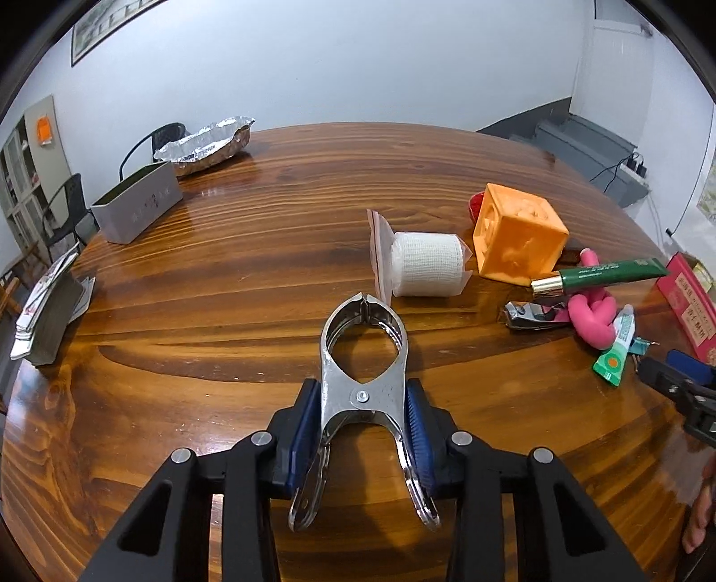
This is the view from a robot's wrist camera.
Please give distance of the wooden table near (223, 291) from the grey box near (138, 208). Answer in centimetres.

About 20.0 cm.

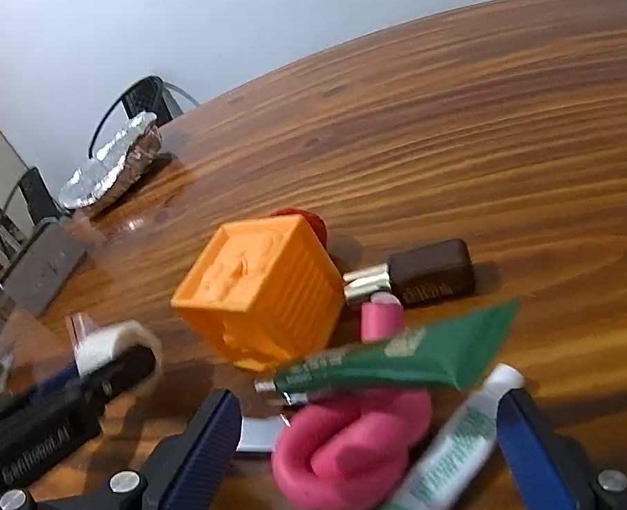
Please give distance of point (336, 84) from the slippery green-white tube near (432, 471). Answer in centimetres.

About 43.0 cm.

